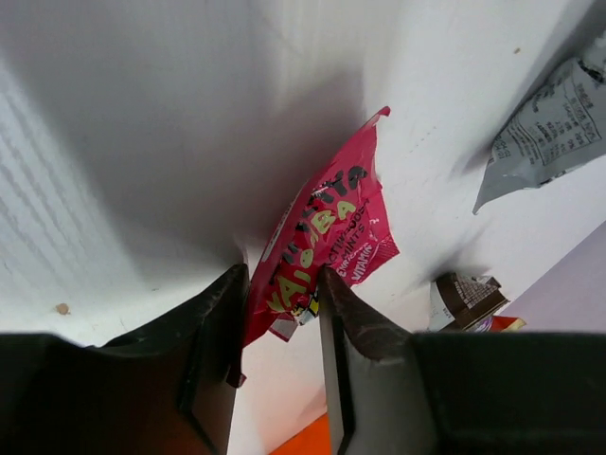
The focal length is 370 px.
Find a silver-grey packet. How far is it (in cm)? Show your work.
Location: (552, 136)
Edges: (522, 106), (584, 163)
Span in pixels = sqrt((584 - 522)**2 + (163 - 106)**2) = 84 px
True span ~ 3.3 cm
Depth = focal length * true span / span in pixels = 370 * 3.3 / 84 = 14.5 cm
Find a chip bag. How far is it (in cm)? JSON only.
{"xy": [335, 225], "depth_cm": 13.6}
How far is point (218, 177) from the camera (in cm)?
11.1
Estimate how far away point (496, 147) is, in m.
0.17
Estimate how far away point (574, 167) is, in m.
0.14
